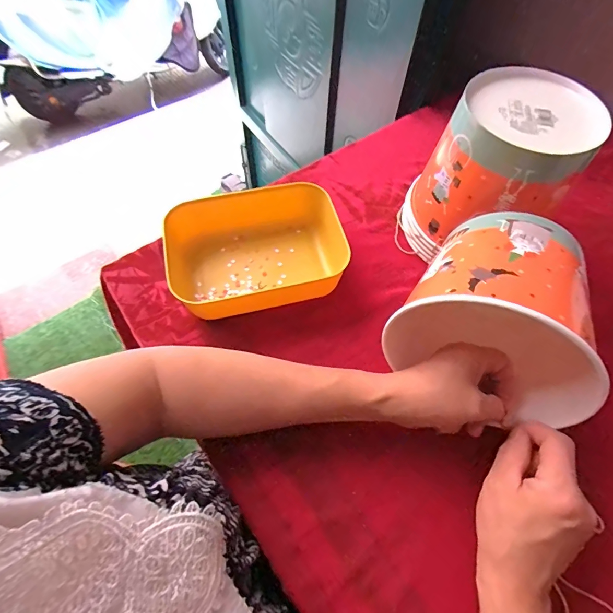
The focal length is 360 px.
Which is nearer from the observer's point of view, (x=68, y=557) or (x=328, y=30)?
(x=68, y=557)

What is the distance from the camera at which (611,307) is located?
16.38 inches

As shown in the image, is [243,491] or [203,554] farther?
[243,491]

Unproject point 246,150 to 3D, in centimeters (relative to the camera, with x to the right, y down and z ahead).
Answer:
(-22.8, -59.7, 137.7)

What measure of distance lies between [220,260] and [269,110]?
2.848 ft

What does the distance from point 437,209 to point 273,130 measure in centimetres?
91.6

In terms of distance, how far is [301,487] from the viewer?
1.074 feet

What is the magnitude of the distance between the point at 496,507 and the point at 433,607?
0.313 ft

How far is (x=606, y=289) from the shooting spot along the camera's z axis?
1.408 feet

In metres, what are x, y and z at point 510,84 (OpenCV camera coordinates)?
(0.204, -0.222, 0.361)

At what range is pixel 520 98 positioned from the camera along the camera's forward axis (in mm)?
357

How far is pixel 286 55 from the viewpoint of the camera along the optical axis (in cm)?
85.3

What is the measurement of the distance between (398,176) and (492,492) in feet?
1.359

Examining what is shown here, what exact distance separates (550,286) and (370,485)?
223 millimetres

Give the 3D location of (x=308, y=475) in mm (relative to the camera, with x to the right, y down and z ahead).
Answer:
(2, 155, 332)

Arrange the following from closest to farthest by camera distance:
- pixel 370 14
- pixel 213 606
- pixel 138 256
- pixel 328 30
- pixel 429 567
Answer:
pixel 213 606
pixel 429 567
pixel 138 256
pixel 370 14
pixel 328 30

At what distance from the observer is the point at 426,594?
11.41 inches

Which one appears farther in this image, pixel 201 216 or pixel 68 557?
pixel 201 216

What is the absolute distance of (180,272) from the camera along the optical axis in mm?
439

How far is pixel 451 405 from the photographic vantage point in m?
0.291

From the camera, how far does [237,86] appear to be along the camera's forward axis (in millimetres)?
1187

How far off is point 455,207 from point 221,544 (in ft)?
1.202

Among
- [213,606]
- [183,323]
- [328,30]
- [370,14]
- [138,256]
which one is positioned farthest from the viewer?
[328,30]
